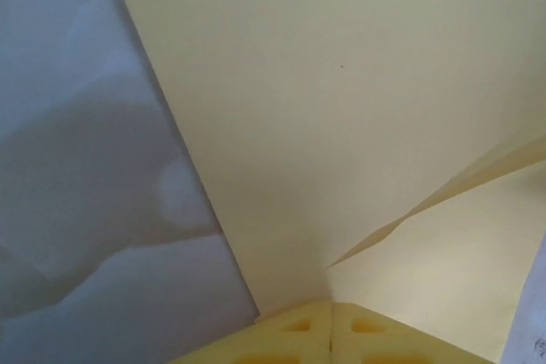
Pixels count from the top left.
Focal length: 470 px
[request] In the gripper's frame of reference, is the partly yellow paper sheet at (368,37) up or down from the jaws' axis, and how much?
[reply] up 54 millimetres
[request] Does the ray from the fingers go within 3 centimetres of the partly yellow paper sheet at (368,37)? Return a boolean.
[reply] false
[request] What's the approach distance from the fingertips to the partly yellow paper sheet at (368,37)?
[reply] 16 millimetres
